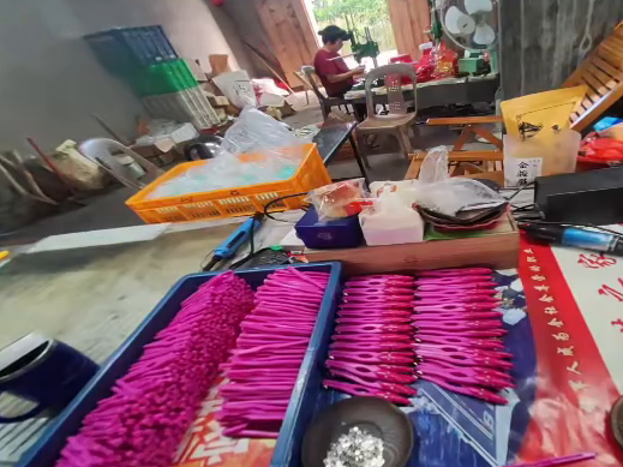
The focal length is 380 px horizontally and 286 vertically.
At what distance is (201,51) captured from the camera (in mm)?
4917

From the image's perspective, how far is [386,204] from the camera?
0.536m

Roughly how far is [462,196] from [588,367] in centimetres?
33.9

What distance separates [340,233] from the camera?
1.909 ft

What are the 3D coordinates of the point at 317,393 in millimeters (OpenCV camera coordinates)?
(10, 264, 467)

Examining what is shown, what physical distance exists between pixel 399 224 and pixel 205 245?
55.3 centimetres

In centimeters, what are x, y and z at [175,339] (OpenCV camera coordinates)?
(-17.7, 19.3, 55.7)

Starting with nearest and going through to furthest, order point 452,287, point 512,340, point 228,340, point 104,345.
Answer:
point 512,340 < point 452,287 < point 228,340 < point 104,345

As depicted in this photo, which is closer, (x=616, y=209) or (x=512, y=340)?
(x=512, y=340)

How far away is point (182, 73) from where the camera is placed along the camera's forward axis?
14.731ft

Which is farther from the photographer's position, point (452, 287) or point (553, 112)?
point (553, 112)

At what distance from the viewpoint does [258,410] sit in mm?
454

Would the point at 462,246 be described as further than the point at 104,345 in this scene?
No

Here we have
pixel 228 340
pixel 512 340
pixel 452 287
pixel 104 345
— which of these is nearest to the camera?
pixel 512 340

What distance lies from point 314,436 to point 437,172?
18.40 inches

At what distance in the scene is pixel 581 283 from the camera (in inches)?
19.13

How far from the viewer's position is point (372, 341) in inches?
19.24

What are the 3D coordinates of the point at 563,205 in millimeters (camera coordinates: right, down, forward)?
(410, -61, 550)

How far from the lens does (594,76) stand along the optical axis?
47.12 inches

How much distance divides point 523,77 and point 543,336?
1.622 meters

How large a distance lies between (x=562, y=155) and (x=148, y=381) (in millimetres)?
926

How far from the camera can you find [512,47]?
4.904ft

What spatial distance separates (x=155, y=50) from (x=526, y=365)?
198.27 inches
